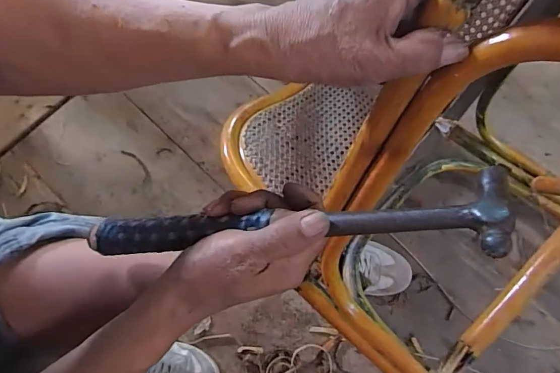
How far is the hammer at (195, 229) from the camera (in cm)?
27.1
